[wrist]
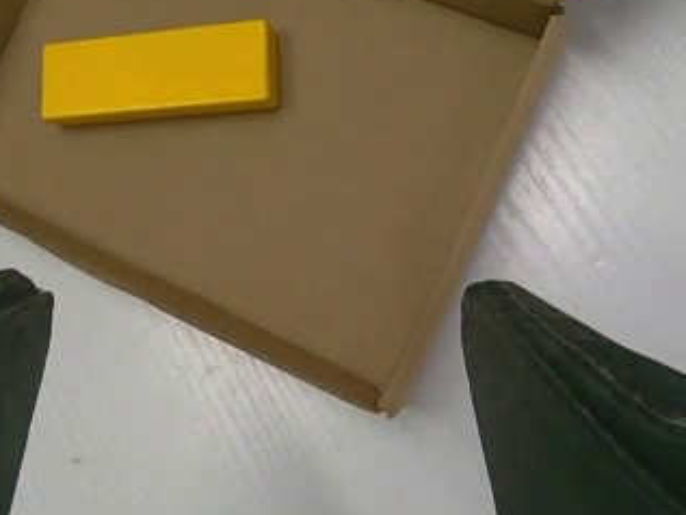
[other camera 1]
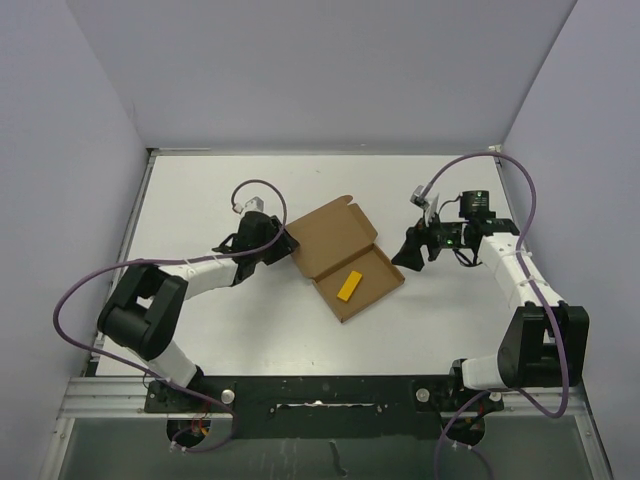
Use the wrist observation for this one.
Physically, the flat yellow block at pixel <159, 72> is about 90 mm in length.
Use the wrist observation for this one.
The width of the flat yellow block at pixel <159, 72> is 31 mm.
